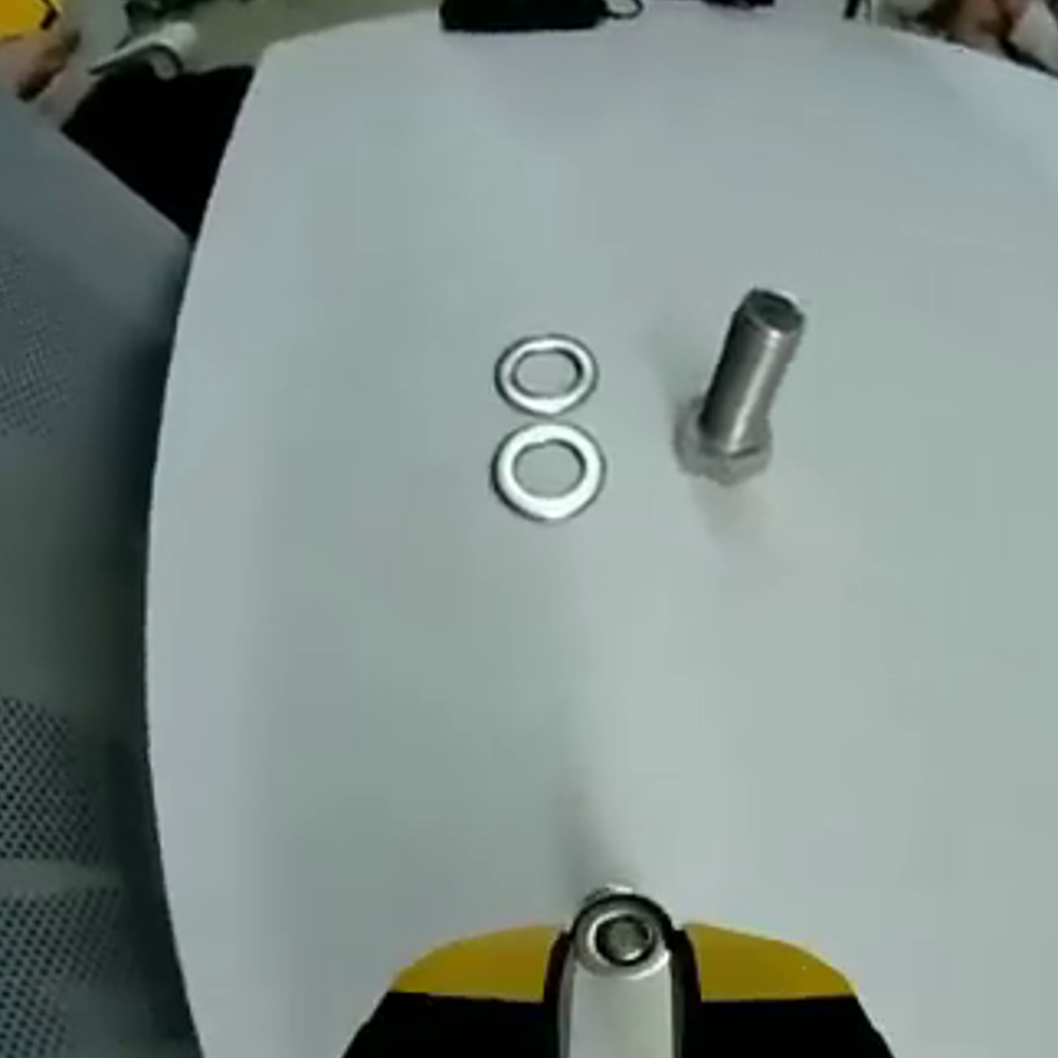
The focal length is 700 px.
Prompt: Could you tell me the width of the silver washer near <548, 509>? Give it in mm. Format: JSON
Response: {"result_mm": 35}

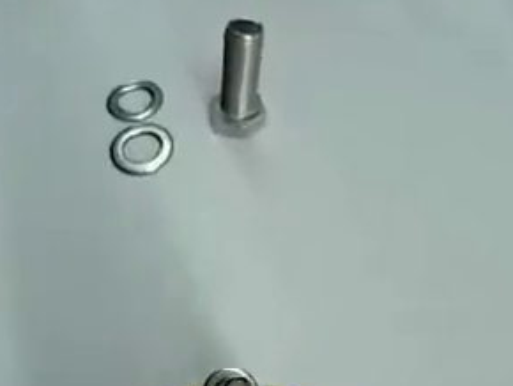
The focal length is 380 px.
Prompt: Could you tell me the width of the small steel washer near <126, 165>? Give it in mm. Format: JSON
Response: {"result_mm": 36}

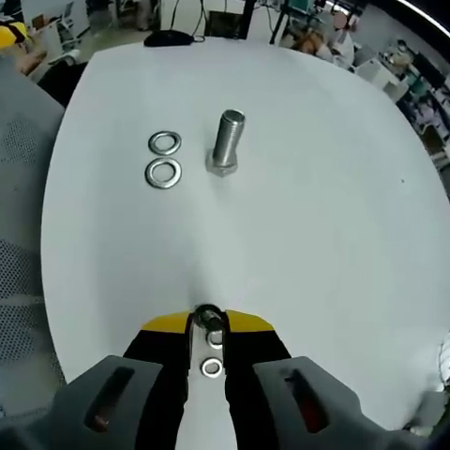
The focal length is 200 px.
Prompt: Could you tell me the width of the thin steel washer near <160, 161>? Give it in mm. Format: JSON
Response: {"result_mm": 35}

